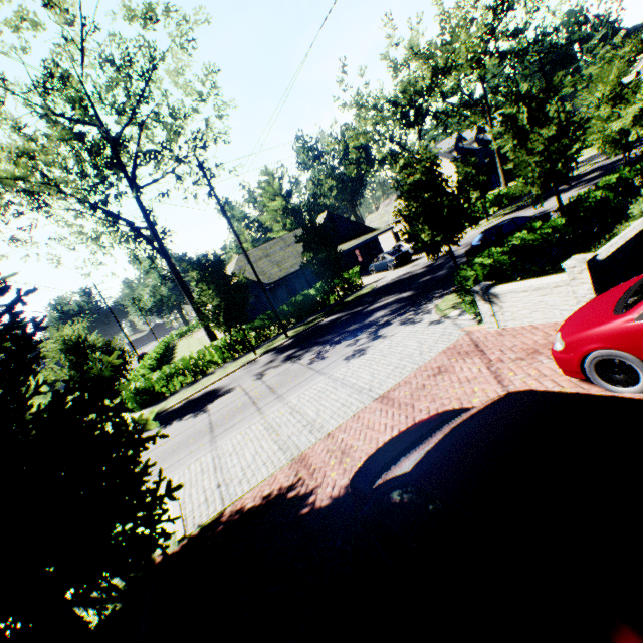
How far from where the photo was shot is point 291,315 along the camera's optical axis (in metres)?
24.3

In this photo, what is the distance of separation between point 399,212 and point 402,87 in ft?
61.2

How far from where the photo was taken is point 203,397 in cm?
1714

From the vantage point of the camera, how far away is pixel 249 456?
351 inches

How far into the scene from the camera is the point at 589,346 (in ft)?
14.4

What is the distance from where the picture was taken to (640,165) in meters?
13.5

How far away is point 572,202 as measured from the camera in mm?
12789

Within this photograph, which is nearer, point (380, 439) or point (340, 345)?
point (380, 439)

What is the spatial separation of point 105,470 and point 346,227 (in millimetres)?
35327

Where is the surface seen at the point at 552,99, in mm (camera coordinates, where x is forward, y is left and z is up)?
(14492, -10394, 9986)

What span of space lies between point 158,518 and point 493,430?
209 inches

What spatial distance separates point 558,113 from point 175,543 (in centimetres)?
2195

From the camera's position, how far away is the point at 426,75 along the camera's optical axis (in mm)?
26781

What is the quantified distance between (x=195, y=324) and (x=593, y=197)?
246 ft

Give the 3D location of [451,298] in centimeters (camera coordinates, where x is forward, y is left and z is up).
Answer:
(1365, -552, 96)

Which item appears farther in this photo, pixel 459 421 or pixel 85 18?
pixel 85 18

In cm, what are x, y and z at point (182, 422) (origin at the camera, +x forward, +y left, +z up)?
(1467, 635, -461)

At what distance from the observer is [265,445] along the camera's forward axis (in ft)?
29.9

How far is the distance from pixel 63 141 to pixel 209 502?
19.6 metres

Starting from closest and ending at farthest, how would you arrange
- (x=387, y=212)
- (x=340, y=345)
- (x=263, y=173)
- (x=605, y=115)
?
1. (x=340, y=345)
2. (x=605, y=115)
3. (x=387, y=212)
4. (x=263, y=173)

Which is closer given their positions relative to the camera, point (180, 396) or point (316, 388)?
point (316, 388)

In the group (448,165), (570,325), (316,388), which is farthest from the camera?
(448,165)

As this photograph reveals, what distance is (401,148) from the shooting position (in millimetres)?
31812
